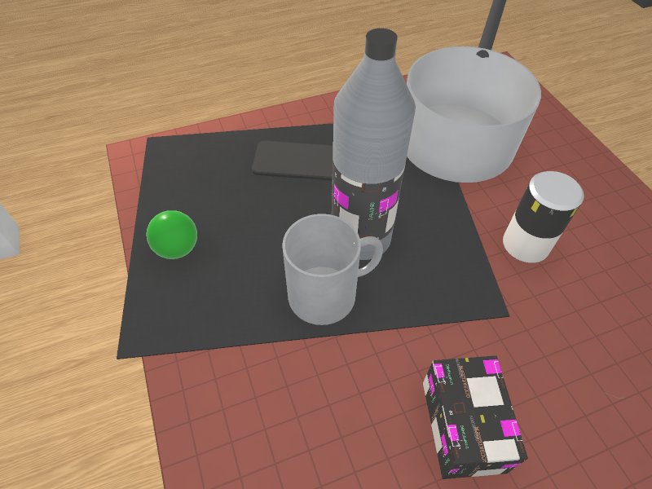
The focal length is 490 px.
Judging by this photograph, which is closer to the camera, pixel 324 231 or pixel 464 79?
pixel 324 231

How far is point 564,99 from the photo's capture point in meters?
2.35

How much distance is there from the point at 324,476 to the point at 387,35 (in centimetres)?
45.6

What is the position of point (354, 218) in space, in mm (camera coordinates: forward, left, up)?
(623, -36, 33)

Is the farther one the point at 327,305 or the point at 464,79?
the point at 464,79

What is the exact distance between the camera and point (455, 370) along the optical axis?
527 mm

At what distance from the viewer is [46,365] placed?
1547mm

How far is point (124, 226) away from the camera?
0.73m

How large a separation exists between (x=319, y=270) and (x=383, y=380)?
0.565 feet

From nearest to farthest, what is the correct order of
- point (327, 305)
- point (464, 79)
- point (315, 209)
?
point (327, 305)
point (315, 209)
point (464, 79)

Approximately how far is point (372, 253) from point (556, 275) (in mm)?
256

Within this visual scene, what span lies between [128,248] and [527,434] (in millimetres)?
572

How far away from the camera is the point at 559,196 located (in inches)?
23.85

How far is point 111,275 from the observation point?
174.8cm

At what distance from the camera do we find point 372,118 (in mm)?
500

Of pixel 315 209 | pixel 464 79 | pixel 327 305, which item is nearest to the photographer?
pixel 327 305

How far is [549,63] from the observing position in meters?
2.52

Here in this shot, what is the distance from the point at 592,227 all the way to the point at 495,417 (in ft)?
1.25

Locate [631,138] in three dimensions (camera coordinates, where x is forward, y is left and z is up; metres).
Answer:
(2.192, -1.360, 0.474)

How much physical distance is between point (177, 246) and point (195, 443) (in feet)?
0.81

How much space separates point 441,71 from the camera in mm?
834

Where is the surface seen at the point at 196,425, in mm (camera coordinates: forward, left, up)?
(559, 147, -205)

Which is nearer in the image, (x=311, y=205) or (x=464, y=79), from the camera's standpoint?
(x=311, y=205)
